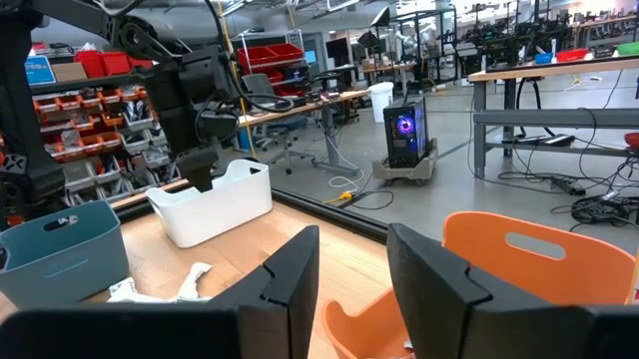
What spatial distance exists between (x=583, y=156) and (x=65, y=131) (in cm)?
446.1

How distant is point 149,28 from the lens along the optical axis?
0.430m

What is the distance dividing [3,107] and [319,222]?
21.21 inches

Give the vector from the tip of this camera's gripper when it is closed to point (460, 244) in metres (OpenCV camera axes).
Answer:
(0.131, 0.045, 0.214)

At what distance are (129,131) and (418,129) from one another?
8.918 ft

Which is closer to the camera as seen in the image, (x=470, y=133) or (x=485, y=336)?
(x=485, y=336)

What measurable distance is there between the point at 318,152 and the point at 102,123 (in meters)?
2.544

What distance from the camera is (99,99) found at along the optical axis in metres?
2.826

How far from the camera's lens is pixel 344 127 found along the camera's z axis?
558.4cm

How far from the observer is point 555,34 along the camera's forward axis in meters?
2.419

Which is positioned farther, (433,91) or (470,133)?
(433,91)

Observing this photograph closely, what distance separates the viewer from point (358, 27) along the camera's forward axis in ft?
17.104

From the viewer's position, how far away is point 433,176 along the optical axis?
315.5 cm

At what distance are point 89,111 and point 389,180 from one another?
2.862 metres

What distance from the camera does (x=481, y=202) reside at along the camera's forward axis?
2476mm

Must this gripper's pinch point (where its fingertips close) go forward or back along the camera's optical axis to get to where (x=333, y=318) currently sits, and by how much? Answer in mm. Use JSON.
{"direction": "forward", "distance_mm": 130}

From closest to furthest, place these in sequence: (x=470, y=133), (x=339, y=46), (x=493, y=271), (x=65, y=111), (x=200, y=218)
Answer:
(x=493, y=271) → (x=200, y=218) → (x=65, y=111) → (x=470, y=133) → (x=339, y=46)

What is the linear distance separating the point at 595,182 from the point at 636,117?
2.081ft

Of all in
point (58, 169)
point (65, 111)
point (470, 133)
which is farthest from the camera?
point (470, 133)

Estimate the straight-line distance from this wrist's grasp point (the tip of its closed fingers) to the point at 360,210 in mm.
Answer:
2651

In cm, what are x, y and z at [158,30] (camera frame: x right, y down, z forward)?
(-22.3, -20.8, 44.0)

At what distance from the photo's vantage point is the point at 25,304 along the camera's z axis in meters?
0.392

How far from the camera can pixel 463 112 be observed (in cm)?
503.2

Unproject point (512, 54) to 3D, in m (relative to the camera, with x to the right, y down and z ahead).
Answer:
(1.526, -1.011, 2.533)

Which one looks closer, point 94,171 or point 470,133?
point 94,171

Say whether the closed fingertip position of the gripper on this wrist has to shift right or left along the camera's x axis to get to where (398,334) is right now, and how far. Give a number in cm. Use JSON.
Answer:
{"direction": "right", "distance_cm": 5.9}

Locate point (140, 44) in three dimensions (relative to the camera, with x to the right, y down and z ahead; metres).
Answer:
(-0.242, -0.185, 0.430)
